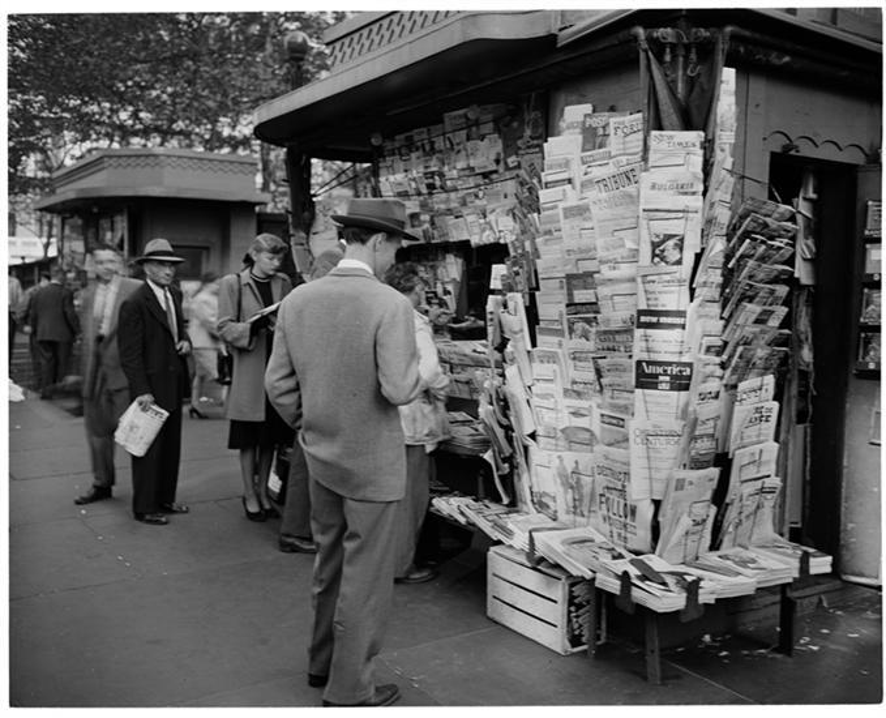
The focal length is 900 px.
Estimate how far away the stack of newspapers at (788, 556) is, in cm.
396.5
